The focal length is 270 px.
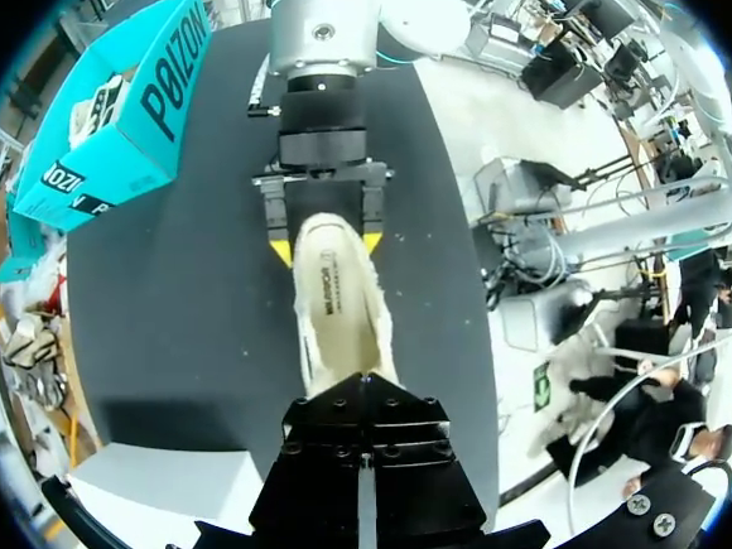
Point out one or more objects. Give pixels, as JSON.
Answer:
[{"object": "shoe", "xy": [338, 311]}]

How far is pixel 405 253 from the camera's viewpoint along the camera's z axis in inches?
13.16

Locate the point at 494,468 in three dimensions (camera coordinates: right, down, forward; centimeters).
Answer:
(22.5, 33.7, 33.3)

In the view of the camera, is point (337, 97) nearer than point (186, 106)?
Yes

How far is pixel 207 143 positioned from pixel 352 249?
0.869 feet

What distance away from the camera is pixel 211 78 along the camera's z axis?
0.304 m

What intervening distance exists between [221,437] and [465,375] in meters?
0.343

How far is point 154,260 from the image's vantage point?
0.882ft

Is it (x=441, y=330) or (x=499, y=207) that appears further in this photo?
(x=499, y=207)

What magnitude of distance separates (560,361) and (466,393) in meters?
1.453

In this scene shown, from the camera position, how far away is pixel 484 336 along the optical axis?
0.347m

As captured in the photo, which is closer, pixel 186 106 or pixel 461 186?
pixel 186 106

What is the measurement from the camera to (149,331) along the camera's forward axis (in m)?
0.258

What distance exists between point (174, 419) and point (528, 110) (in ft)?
7.633

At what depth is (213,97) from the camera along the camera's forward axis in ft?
0.993

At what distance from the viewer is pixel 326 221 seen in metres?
0.275

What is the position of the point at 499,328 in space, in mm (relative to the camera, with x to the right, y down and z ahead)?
(580, 233, 1043)

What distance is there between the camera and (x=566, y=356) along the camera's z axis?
49.95 inches
